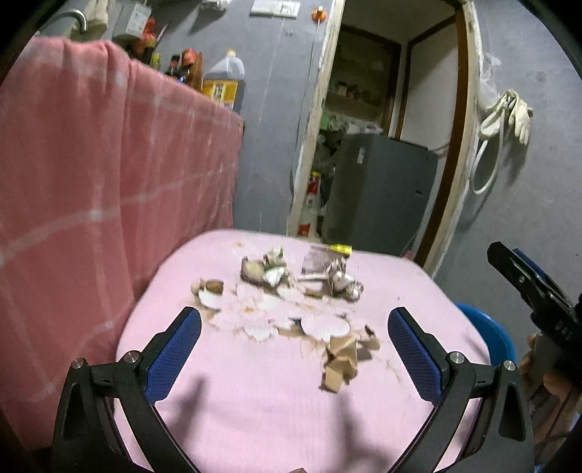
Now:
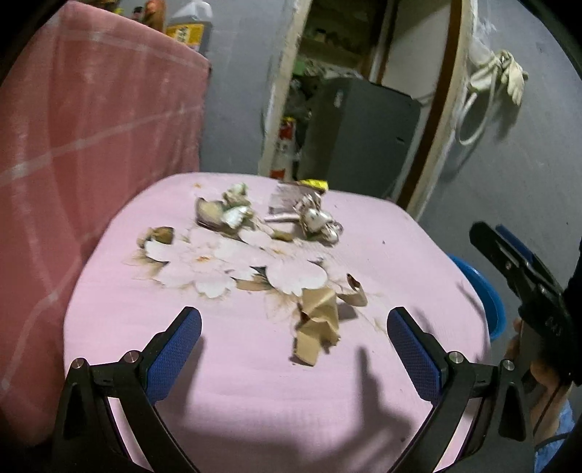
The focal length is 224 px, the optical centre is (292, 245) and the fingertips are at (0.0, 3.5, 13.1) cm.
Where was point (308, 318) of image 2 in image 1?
[334, 357]
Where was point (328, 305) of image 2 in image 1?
[350, 347]
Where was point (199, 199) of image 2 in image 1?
[244, 259]
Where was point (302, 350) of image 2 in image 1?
[329, 381]
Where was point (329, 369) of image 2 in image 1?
[348, 395]
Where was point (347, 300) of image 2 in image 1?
[364, 345]
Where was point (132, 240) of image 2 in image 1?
[184, 287]
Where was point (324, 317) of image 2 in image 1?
[346, 356]
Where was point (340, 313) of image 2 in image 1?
[359, 355]
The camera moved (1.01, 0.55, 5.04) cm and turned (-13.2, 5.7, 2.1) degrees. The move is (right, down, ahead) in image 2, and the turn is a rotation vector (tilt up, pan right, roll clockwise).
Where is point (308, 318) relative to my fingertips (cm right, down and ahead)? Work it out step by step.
In image 1: (334, 357)
Lens distortion: too large to triangulate
Depth by eye ~ 13.9 cm
Right of the camera ~ 1.0 cm
Down from the camera ~ 4.7 cm
Offset = (right, down, depth) - fingertips = (1.0, 4.7, 13.9) - (0.0, 3.5, 13.1) = (1.0, 1.2, 0.8) cm
Would the fingertips close on that exact spot? maybe
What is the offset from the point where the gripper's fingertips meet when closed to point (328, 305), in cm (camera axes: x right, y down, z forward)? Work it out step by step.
In image 1: (350, 347)
Lens distortion: too large to triangulate
Depth by eye ~ 13.4 cm
Right of the camera ~ 2.3 cm
Down from the camera ~ 3.7 cm
Offset = (right, down, depth) - fingertips = (2.3, 3.7, 13.4) - (0.0, 3.5, 13.1) = (2.3, 0.2, 0.3) cm
Would the fingertips close on that exact spot? maybe
